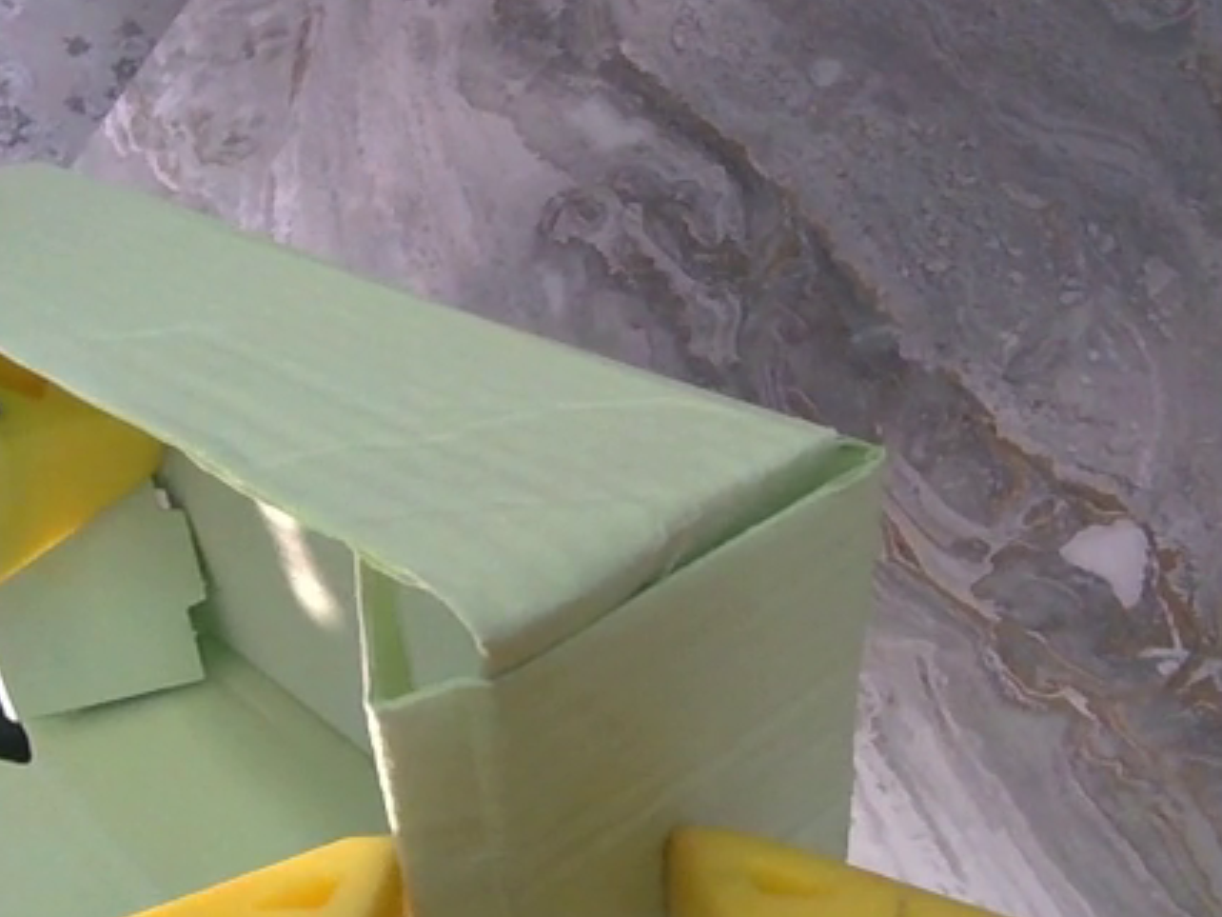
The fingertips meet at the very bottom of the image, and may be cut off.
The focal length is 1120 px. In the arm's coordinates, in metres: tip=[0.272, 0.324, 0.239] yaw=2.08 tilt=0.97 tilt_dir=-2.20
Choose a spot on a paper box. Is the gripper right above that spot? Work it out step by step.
Paper box: pixel (523, 595)
Going straight down, the gripper lands at: (544, 883)
Error right in the picture ~ 0.013 m
Error up in the picture ~ 0.018 m
Picture right, in the arm's axes = (cos(yaw), sin(yaw)) = (cos(2.08), sin(2.08)) = (-0.487, 0.873)
Picture up, in the arm's axes = (-sin(yaw), cos(yaw)) = (-0.873, -0.487)
Move = error right * picture right + error up * picture up = 0.013 * (-0.487, 0.873) + 0.018 * (-0.873, -0.487) = (-0.022, 0.003) m
Target = tip + move = (0.272, 0.324) + (-0.022, 0.003) = (0.250, 0.327) m
Length of the move = sqrt((-0.022)**2 + 0.003**2) = 0.022 m
Lined up (within 0.02 m)? 0.022 >= 0.02, so no
